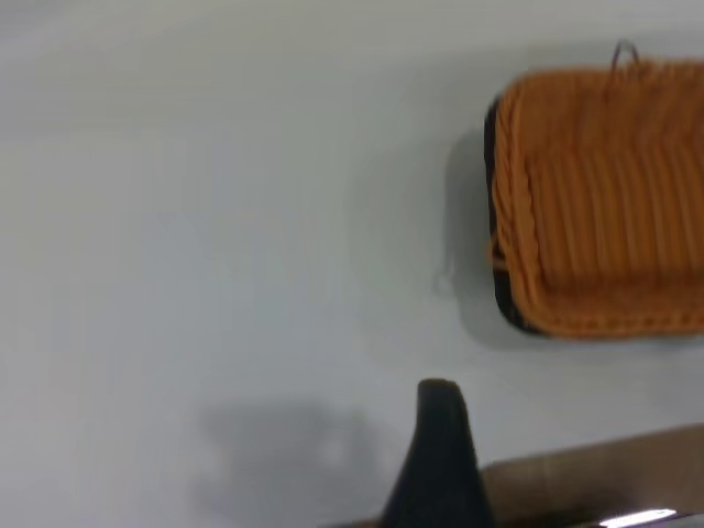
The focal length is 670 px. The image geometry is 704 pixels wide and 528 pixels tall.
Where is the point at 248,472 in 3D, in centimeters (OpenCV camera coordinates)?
(-9.0, 16.2, 54.7)

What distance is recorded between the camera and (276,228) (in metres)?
0.607

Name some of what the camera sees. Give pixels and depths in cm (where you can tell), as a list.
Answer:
- nested brown basket (605, 198): 57.4 cm
- black basket (507, 315)

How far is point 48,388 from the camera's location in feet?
1.825

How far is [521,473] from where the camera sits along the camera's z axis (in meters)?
0.576

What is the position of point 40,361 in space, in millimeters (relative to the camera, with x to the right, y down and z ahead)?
(-264, 74, 562)

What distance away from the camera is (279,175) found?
0.622 metres

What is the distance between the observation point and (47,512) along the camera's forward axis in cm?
52.9

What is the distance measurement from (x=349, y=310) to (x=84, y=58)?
0.348m

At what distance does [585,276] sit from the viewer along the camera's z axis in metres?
0.557

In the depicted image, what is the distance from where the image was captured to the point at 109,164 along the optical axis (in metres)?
0.614

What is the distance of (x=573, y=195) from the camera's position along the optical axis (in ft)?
1.886

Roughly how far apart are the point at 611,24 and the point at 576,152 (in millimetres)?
188

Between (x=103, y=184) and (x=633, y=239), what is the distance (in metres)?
0.461

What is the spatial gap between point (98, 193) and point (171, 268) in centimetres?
9.7
